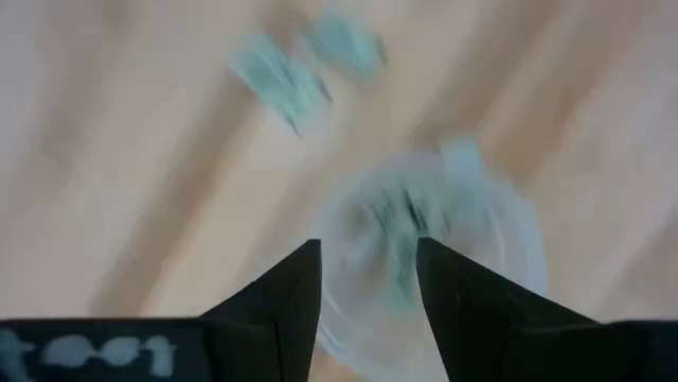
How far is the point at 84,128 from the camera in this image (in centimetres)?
23.5

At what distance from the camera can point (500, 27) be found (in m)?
0.214

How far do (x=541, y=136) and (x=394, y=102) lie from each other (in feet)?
0.321

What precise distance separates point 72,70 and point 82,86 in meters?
0.012

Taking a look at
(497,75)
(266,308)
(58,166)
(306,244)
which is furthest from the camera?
(58,166)

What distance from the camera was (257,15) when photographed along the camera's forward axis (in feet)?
0.725

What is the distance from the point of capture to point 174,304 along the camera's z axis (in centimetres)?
24.6

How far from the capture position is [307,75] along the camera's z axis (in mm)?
224

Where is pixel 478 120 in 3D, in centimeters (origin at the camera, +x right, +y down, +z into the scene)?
(8.8, -4.8, 22.2)

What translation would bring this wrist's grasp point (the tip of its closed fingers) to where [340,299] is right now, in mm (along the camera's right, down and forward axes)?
(-11, 54, 130)

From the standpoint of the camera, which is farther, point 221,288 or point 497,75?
point 221,288

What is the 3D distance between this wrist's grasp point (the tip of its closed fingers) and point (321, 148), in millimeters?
131

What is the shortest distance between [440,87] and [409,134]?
35 millimetres

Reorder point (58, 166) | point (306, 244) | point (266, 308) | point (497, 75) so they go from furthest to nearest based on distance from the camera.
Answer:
point (58, 166)
point (497, 75)
point (306, 244)
point (266, 308)

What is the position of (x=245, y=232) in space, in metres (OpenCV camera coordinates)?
(-0.067, 0.026, 0.238)

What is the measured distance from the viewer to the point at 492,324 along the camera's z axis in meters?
0.065

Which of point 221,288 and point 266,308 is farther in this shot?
point 221,288

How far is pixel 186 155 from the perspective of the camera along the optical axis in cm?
23.4

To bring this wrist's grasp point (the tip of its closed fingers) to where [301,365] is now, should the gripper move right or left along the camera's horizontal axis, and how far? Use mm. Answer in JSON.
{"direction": "left", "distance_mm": 19}

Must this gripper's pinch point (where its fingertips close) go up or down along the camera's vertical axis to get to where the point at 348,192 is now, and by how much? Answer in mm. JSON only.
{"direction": "up", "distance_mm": 21}

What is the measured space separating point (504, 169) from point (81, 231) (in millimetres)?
298

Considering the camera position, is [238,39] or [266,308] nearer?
[266,308]

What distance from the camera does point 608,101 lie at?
0.216m

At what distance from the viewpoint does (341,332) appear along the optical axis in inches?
9.55

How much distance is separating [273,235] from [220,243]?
0.038 m

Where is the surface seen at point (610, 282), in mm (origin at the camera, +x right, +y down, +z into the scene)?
(182, 59, 229)

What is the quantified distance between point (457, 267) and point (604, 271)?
0.693 feet
